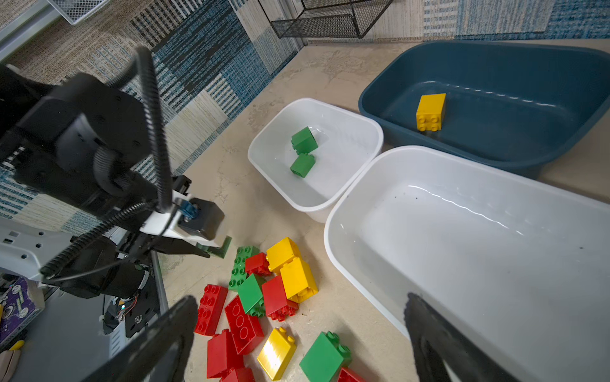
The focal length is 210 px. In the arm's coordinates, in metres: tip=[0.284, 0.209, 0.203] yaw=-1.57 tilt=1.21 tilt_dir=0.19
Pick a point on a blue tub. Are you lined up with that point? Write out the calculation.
Blue tub: pixel (494, 142)
Where the gripper would land, going straight down: (379, 349)
Gap right in the picture ≈ 0.196 m
Gap up in the picture ≈ 0.195 m
Picture right, in the arm's axes = (cos(yaw), sin(yaw)) = (cos(-1.57), sin(-1.57)) = (0.001, -1.000)
Picture up, in the arm's axes = (-sin(yaw), cos(yaw)) = (1.000, 0.001)
Move = gap right × picture right + gap up × picture up = 0.196 × (0.001, -1.000) + 0.195 × (1.000, 0.001) = (0.195, -0.196) m
Target = tip + move = (0.284, 0.209) + (0.195, -0.196) = (0.479, 0.013) m
Distance to move = √(0.195² + (-0.196)²) = 0.276 m
Lined up (within 0.02 m)? 0.276 ≥ 0.02, so no
